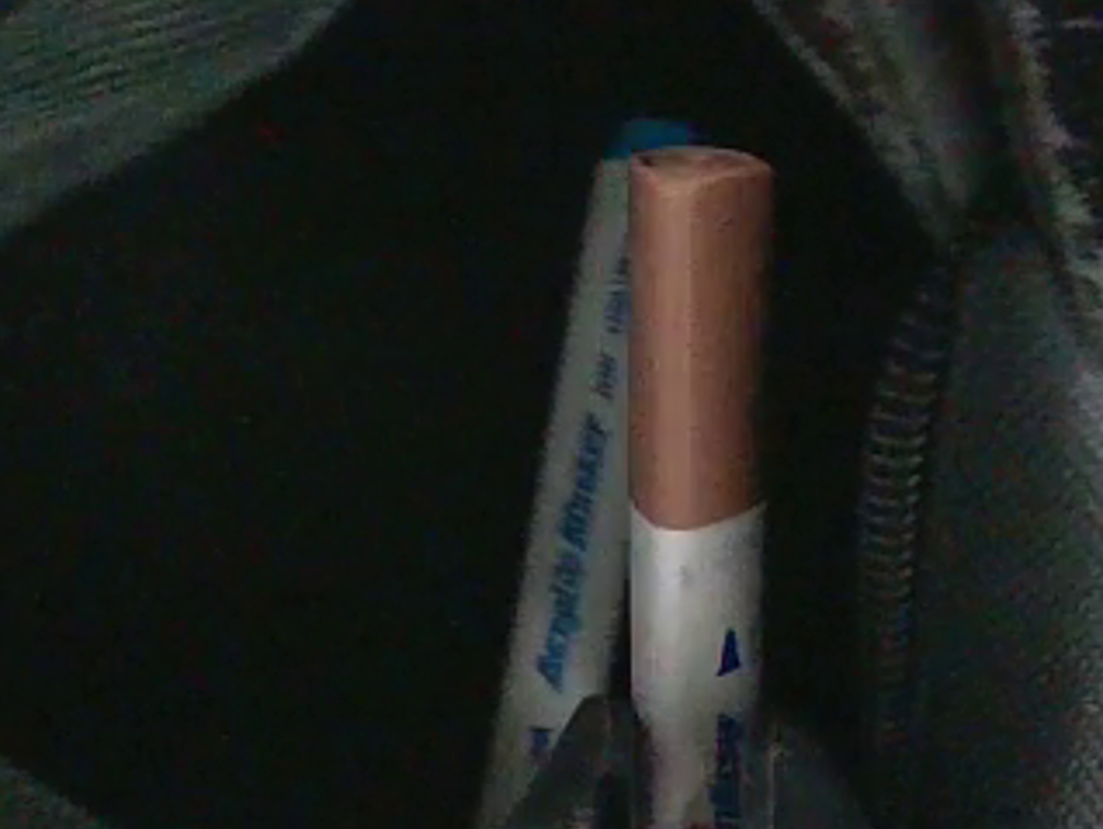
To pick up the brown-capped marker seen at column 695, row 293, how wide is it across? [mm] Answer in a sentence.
Width-wise, the brown-capped marker seen at column 695, row 293 comes in at 11 millimetres.

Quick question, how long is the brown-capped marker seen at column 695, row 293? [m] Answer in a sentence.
At its longest, the brown-capped marker seen at column 695, row 293 measures roughly 0.030 metres.

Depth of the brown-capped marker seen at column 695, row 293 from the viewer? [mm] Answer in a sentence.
The distance between the lens and the brown-capped marker seen at column 695, row 293 is 119 millimetres.

